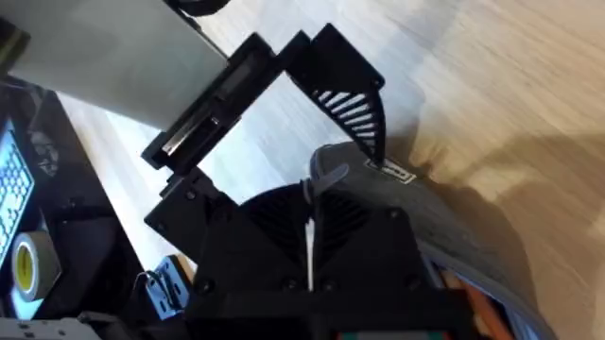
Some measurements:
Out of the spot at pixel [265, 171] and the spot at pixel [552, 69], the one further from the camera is the spot at pixel [265, 171].
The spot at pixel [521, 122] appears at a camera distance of 256 mm.
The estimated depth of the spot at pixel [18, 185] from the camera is 586 mm.
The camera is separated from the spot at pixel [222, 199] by 239 mm.
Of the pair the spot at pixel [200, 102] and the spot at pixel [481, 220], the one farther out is the spot at pixel [481, 220].
